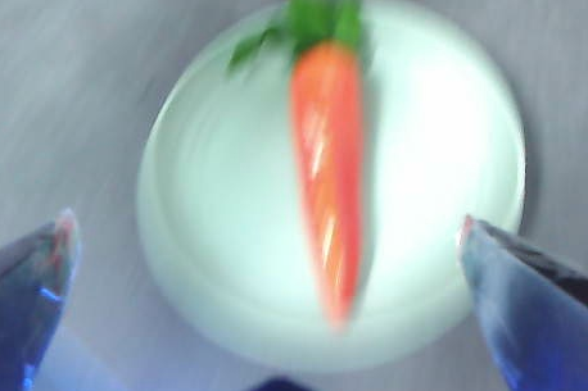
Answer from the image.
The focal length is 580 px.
fingertip distance (the plate seen at x=218, y=201): 19.9 centimeters.
fingertip distance (the carrot seen at x=319, y=24): 21.7 centimeters.
